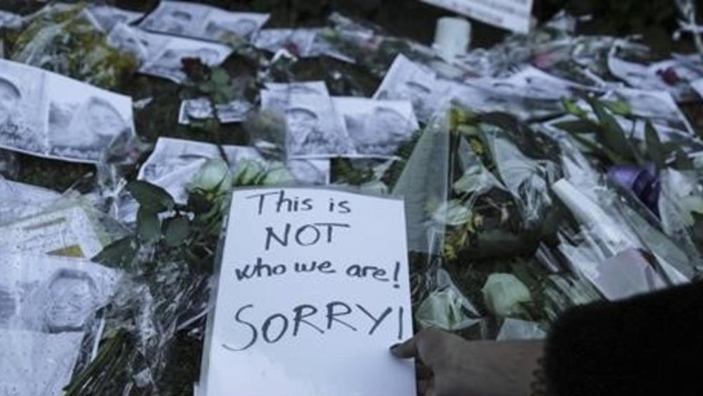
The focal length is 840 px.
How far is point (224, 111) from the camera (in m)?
1.542
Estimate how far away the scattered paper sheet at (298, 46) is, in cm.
185.3
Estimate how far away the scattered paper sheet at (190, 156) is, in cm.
138.7
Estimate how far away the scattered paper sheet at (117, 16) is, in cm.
177.8
